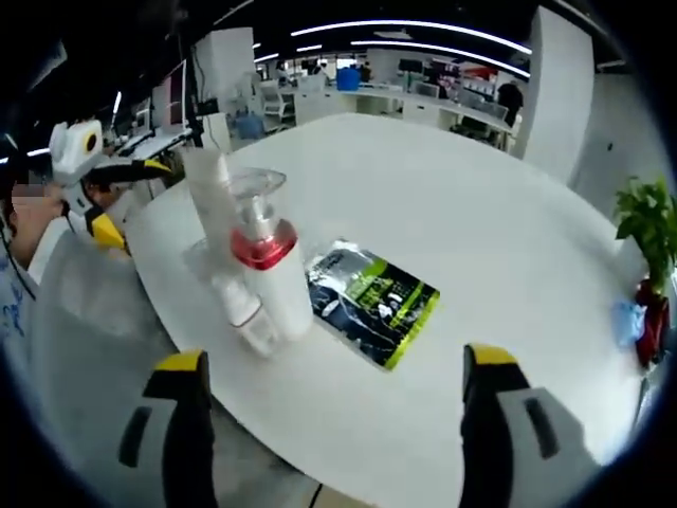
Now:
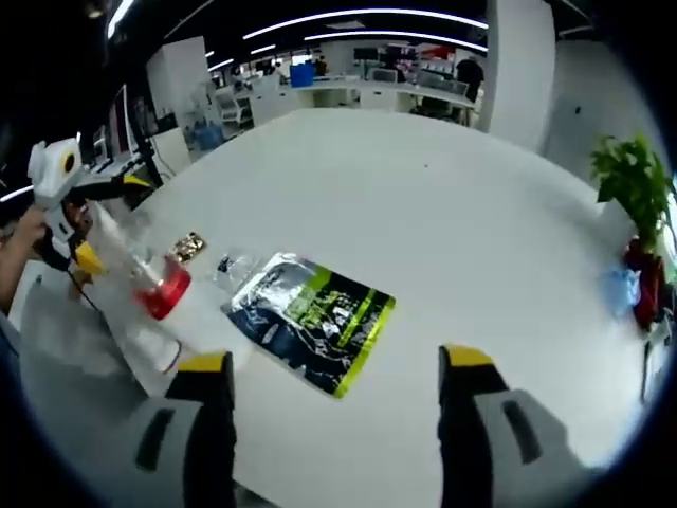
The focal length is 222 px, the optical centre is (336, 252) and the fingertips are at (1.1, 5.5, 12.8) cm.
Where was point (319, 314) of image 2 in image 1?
[375, 296]
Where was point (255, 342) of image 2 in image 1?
[316, 314]
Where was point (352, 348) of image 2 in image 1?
[403, 329]
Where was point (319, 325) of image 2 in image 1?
[376, 306]
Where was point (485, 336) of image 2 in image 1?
[510, 338]
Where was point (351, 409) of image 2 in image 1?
[398, 382]
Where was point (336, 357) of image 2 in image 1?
[389, 335]
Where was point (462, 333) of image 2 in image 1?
[493, 333]
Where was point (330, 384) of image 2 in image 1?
[382, 358]
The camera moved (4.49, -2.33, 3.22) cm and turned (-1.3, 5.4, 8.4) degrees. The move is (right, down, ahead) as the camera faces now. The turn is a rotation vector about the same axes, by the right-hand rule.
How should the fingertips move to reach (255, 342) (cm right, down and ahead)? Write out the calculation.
In image 1: (316, 314)
Lens distortion: too large to triangulate
Depth by eye ≈ 19.8 cm
Right of the camera ≈ -8.1 cm
Down from the camera ≈ 8.9 cm
From the fingertips = (right, down, depth) − fingertips = (-8.1, 8.9, 19.8) − (1.1, 5.5, 12.8) = (-9.2, 3.4, 7.0) cm
Between the fingers? no
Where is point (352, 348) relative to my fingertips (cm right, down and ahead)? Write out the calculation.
In image 1: (403, 329)
Lens distortion: too large to triangulate
Depth by eye ≈ 19.1 cm
Right of the camera ≈ 1.5 cm
Down from the camera ≈ 8.9 cm
From the fingertips = (right, down, depth) − fingertips = (1.5, 8.9, 19.1) − (1.1, 5.5, 12.8) = (0.4, 3.4, 6.3) cm
Between the fingers? no
